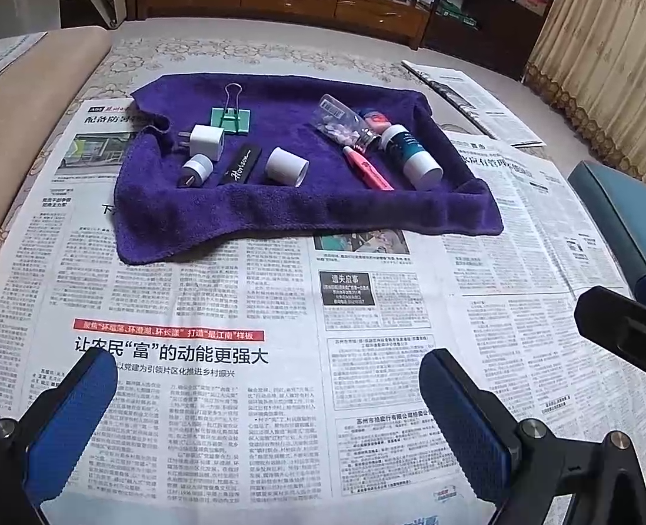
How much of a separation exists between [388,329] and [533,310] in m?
0.171

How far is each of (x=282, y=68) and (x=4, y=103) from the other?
388 mm

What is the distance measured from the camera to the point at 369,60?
58.5cm

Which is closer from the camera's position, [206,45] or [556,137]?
[206,45]

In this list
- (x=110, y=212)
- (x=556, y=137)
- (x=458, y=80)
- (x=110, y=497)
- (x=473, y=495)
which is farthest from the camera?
(x=556, y=137)

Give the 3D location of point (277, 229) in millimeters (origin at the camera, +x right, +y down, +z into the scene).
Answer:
(-37, -27, 293)

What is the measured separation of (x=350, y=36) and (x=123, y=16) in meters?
1.334

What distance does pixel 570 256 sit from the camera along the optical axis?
38.5cm

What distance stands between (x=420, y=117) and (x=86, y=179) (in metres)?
0.388

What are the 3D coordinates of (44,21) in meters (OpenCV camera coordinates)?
(-1.074, -0.977, 0.878)

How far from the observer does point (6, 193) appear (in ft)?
0.744

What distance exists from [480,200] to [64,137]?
0.442 meters

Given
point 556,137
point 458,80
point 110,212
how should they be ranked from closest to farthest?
point 110,212 < point 458,80 < point 556,137

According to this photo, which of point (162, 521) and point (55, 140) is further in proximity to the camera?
point (55, 140)

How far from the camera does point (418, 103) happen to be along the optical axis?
430 mm

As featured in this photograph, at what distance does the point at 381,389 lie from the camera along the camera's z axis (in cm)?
23.5

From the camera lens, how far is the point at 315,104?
0.414 m

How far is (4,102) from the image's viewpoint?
0.826ft

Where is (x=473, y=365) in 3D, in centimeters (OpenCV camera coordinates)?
(12.2, 8.1, 26.4)

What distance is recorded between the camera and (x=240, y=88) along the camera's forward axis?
0.374 meters

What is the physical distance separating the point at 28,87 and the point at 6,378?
0.332 metres

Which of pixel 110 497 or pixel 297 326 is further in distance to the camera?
pixel 297 326

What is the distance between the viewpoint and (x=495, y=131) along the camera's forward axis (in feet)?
1.720
